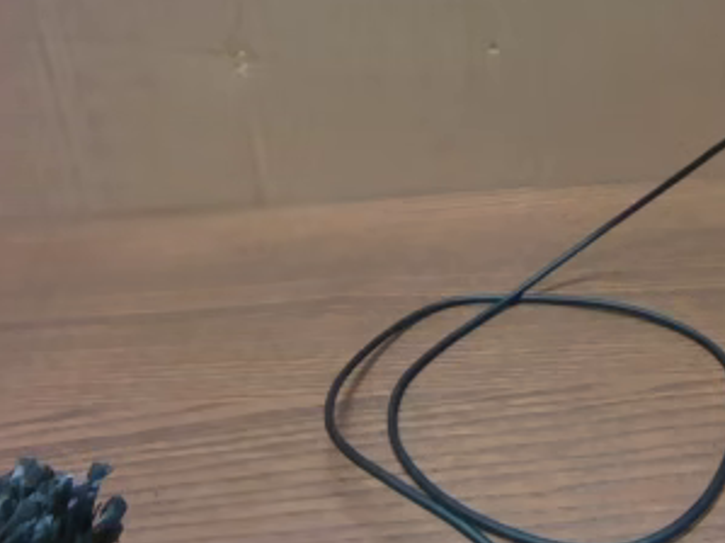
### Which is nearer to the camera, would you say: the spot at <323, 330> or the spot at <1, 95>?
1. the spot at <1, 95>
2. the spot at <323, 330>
2. the spot at <323, 330>

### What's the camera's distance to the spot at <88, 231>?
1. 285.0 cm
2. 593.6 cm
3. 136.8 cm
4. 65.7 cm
4. 65.7 cm

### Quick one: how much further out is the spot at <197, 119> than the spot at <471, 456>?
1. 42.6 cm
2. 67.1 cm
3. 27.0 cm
3. 27.0 cm

